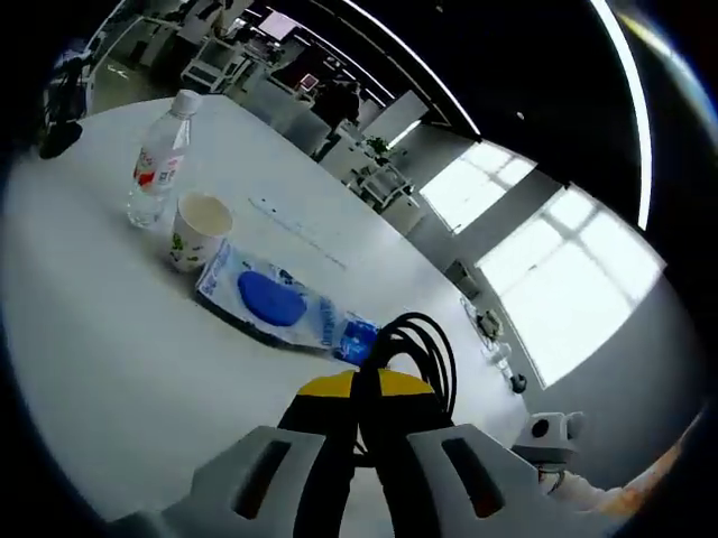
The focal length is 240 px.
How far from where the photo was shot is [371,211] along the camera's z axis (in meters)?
1.084

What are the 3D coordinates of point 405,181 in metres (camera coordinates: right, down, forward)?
(0.576, -1.247, 3.278)

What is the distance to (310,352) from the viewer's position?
1.028 ft

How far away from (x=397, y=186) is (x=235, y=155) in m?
3.067

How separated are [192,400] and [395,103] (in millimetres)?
6096

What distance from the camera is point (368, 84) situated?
4.625 metres

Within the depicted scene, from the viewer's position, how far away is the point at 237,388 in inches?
7.84

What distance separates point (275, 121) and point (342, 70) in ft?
8.280

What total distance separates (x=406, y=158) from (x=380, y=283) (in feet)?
18.553

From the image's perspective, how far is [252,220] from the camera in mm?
398

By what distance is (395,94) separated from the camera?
4.847 metres

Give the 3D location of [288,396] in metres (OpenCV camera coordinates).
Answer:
(-0.092, 0.154, 0.241)

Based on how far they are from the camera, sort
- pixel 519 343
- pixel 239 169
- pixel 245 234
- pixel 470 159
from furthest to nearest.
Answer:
pixel 470 159
pixel 519 343
pixel 239 169
pixel 245 234

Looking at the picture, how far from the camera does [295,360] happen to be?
28.6 centimetres

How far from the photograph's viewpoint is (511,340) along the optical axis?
1.954 meters

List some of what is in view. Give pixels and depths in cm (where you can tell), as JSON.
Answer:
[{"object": "upright water bottle", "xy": [157, 157]}, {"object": "white table", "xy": [101, 370]}, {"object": "flat blue-and-clear packet", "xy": [281, 303]}, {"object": "paper cup", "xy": [200, 231], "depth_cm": 19.4}]

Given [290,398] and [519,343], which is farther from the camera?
[519,343]

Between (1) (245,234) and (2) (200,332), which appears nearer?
(2) (200,332)
